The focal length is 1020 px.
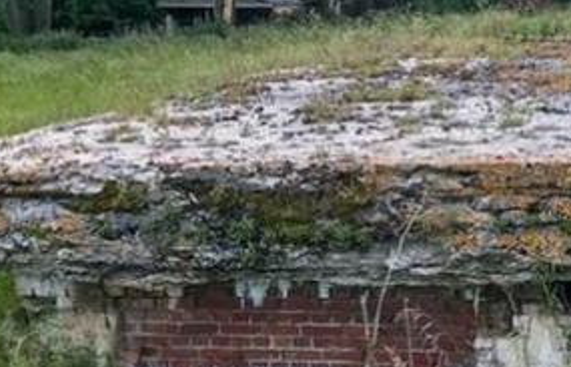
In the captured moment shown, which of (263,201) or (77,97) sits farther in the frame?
(77,97)

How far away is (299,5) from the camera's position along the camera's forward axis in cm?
3496

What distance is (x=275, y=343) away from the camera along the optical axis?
404 cm

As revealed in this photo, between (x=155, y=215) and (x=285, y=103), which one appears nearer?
(x=155, y=215)

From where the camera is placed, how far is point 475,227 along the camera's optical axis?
3.46m

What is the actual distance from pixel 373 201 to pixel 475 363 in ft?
2.47

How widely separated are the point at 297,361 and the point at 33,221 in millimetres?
1127

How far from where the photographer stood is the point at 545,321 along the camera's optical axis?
3.66 m

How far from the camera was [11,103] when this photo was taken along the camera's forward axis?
12.7m

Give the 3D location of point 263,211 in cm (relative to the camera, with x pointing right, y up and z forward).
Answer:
(-7, -10, 373)

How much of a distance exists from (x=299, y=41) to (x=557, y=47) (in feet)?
26.8

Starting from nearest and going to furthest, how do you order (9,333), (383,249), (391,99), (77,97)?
(383,249)
(9,333)
(391,99)
(77,97)

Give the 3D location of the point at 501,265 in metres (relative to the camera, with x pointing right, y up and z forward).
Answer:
(0.75, -0.29, 3.49)

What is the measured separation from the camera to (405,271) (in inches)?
143

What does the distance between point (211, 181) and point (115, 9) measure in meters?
30.3

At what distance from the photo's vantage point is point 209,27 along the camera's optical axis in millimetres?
24722

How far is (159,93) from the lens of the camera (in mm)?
9411

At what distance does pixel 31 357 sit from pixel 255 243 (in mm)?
1137

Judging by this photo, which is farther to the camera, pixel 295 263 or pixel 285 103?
pixel 285 103

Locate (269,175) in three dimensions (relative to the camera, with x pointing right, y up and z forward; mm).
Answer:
(-54, 30, 3726)

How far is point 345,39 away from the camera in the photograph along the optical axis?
14562 mm

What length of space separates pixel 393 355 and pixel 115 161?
4.29 feet

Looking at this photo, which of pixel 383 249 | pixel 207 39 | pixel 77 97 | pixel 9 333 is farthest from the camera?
pixel 207 39
